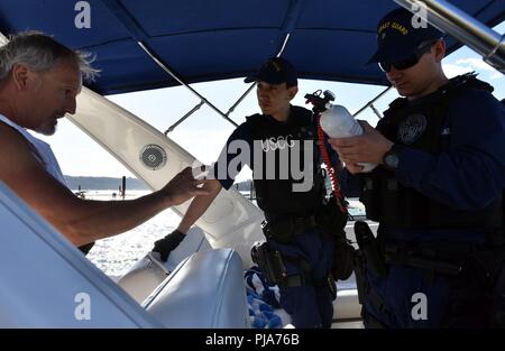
- So how far away from us is the navy blue ball cap located at 402,35 in this picture?
Options: 7 feet | 14 feet
- 7 feet
- So how far away from us is the point at 475,289 in this picture?
Options: 4 feet | 7 feet
- 7 feet
- So how far away from us is the point at 418,88 in this picture?
Options: 8 feet | 15 feet
- 8 feet
- So how far away from us is the point at 376,175 in this picture?
Options: 8 feet | 15 feet | 4 feet
- 8 feet
- So how far away from us is the point at 27,105 in this picture?
Options: 13 feet | 7 feet
- 7 feet
- Estimate the true distance between the point at 475,289 and the navy blue ball cap located at 402,35.
Options: 3 feet | 12 feet | 1 foot | 6 feet
- 3 feet
